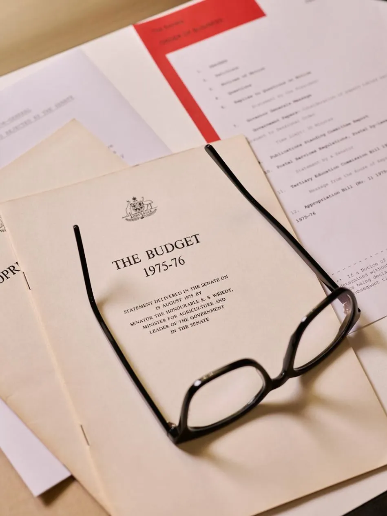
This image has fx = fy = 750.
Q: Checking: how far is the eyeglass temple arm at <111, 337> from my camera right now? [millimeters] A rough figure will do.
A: approx. 444 mm
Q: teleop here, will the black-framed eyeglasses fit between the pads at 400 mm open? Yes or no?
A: yes
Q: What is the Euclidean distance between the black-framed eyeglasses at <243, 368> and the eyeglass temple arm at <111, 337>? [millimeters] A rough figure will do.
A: approx. 80 mm
